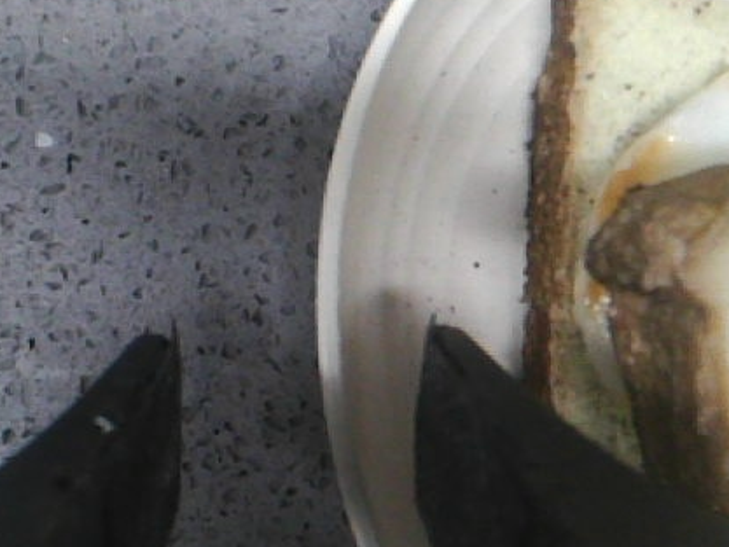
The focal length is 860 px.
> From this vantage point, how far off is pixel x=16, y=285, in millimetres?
140mm
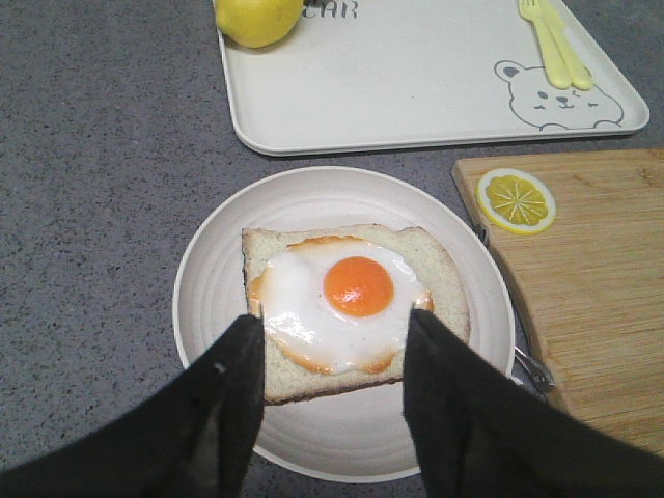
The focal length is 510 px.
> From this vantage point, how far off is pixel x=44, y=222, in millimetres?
325mm
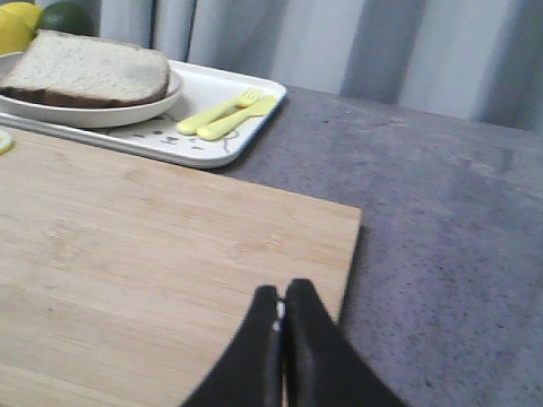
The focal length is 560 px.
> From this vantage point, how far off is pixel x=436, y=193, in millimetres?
499mm
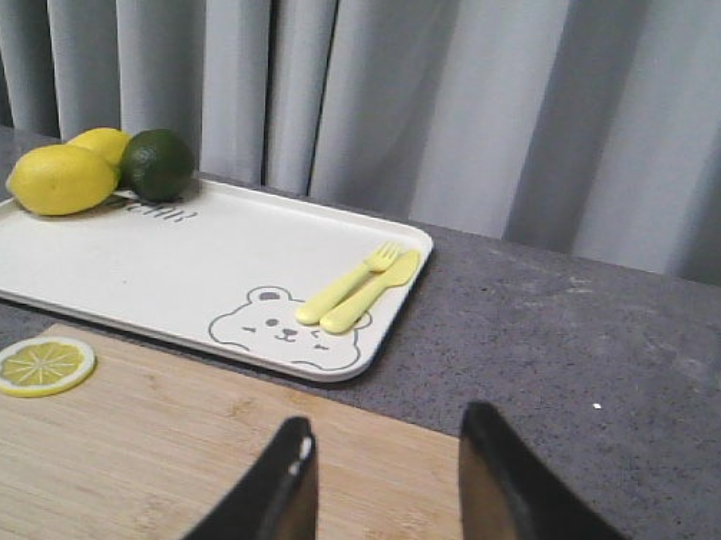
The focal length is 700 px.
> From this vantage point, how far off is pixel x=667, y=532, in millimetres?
395mm
